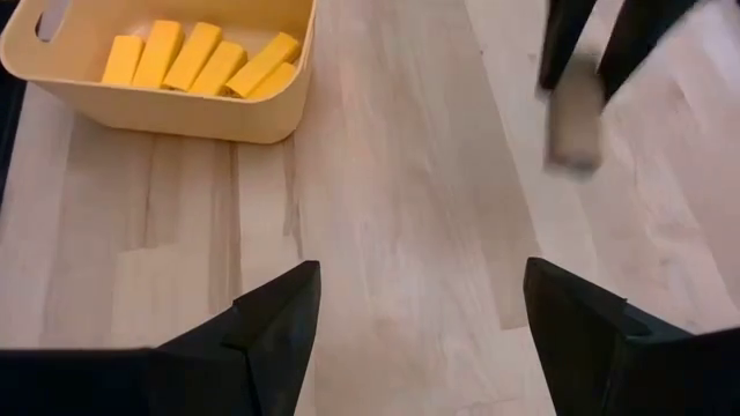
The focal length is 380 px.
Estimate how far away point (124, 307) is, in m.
0.270
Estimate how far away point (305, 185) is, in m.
0.310
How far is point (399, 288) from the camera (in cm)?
28.4
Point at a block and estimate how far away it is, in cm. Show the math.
Position in the image: (163, 46)
Edge pixels: (143, 49), (172, 60)
Apparent size = √((172 − 143)² + (60 − 49)²) = 31 px
Actual size ≈ 2.9 cm
Distance from the camera = focal length × actual size ÷ apparent size = 380 × 2.9 ÷ 31 = 35.5 cm
